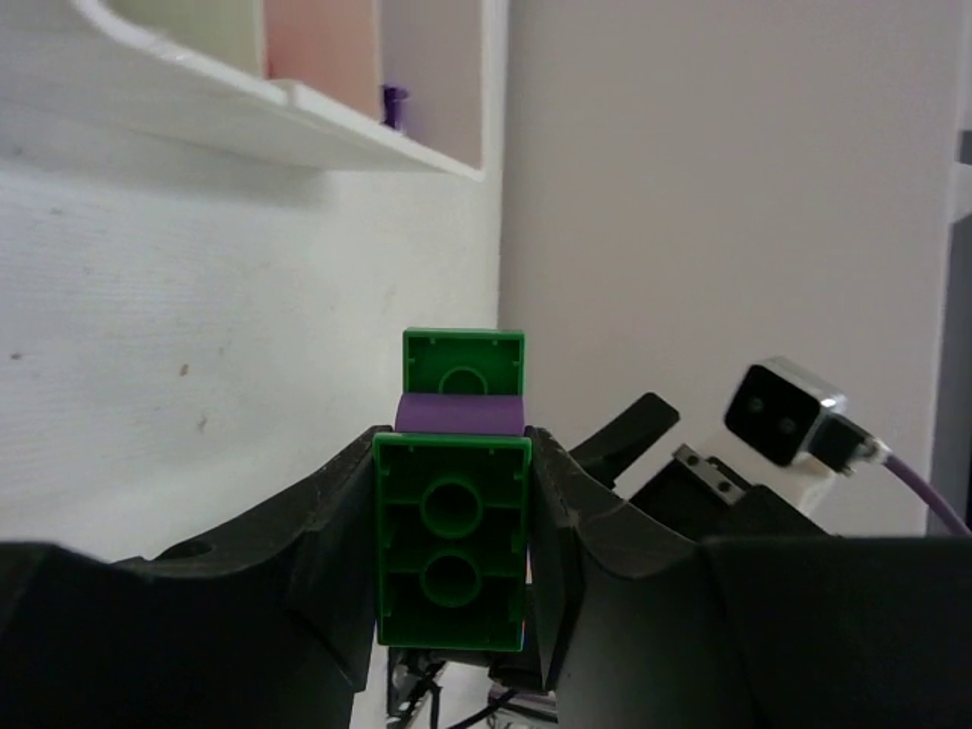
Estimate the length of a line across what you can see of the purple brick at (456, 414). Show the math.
Actual span: about 2.9 cm
Edges: (397, 413), (524, 416)
Apparent span = sqrt((524 - 397)^2 + (416 - 413)^2) = 127 px
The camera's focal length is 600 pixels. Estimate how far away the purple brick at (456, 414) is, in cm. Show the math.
Depth = focal length * actual span / apparent span = 600 * 2.9 / 127 = 13.7 cm
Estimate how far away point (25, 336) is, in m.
0.18
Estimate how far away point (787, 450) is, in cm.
28.3
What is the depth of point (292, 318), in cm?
32.7
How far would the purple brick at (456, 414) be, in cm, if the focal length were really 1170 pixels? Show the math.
Depth = focal length * actual span / apparent span = 1170 * 2.9 / 127 = 26.7 cm
